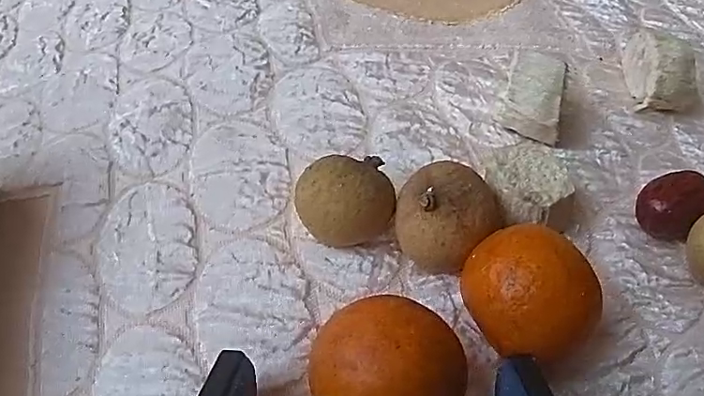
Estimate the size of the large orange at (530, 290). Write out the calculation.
True size ≈ 3.1 cm
Opposite edges: (496, 233), (568, 352)
Size in the image = sqrt((568 - 496)^2 + (352 - 233)^2) = 139 px
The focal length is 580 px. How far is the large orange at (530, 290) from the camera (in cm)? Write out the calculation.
Distance = focal length * true size / size in the image = 580 * 3.1 / 139 = 12.9 cm
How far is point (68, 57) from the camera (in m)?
0.198
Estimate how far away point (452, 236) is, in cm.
13.7
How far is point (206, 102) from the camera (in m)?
0.184
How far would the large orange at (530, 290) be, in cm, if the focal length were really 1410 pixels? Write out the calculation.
Distance = focal length * true size / size in the image = 1410 * 3.1 / 139 = 31.4 cm
